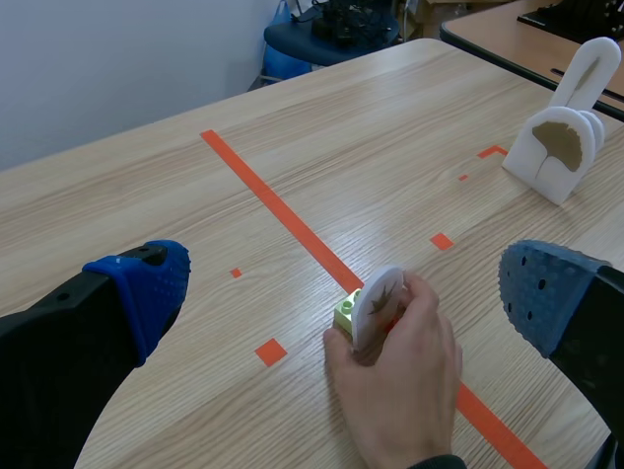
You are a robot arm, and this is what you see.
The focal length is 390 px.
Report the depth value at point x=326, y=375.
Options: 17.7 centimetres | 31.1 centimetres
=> 31.1 centimetres
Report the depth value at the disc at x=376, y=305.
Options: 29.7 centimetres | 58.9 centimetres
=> 29.7 centimetres
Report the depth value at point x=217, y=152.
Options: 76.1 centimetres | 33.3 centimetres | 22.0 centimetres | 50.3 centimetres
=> 50.3 centimetres
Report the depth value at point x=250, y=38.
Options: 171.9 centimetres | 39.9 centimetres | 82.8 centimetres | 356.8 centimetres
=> 171.9 centimetres
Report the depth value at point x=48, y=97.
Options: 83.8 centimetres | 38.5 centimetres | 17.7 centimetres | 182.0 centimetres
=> 83.8 centimetres
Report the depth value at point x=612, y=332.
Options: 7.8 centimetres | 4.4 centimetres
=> 7.8 centimetres
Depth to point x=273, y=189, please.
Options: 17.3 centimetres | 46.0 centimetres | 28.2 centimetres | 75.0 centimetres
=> 46.0 centimetres
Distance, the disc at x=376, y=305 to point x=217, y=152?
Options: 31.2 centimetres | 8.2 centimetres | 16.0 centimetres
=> 31.2 centimetres
